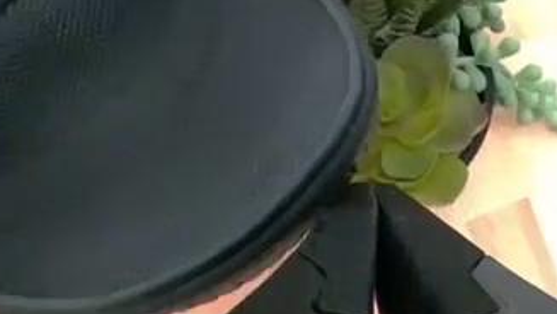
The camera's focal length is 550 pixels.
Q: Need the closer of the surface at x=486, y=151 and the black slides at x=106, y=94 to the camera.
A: the black slides at x=106, y=94
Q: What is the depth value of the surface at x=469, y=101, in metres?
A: 0.198 m
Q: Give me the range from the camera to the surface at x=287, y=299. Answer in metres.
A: 0.062 m
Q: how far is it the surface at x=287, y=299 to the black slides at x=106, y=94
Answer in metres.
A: 0.056 m
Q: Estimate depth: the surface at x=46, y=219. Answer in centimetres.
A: 9.8 cm
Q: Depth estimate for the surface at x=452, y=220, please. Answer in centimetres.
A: 25.7 cm
